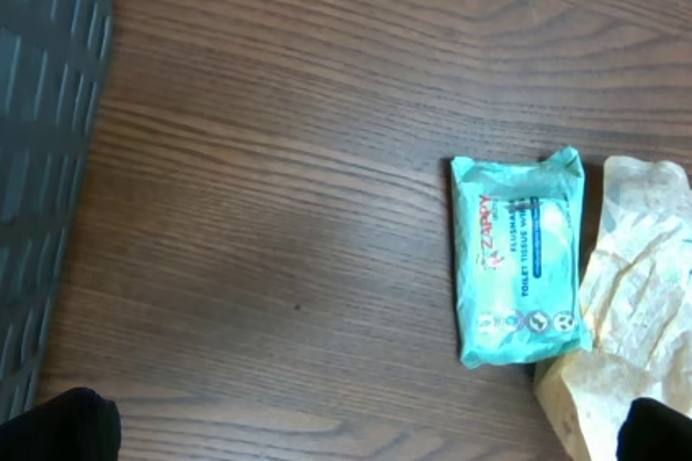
Q: Is a small rightward camera yaw a good way to centre the snack bag seen at (683, 241)?
A: yes
Q: Is the snack bag seen at (683, 241) more or less of a hazard to an arm working on the right side of the view than to one on the left?
A: more
Q: When adding a border on one side to centre the teal packet seen at (516, 200), which side is left without a border, left or right?
A: left
